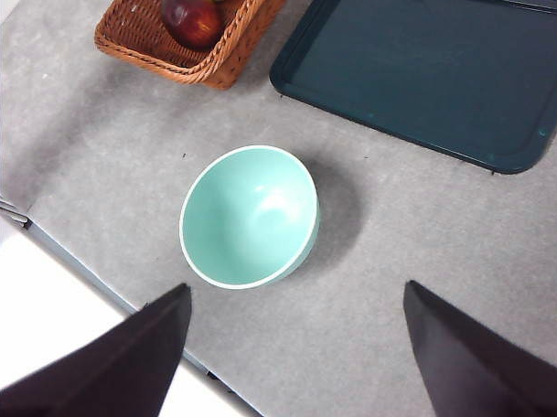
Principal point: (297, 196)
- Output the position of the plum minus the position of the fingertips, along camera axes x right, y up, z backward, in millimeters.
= (-109, 214, -303)
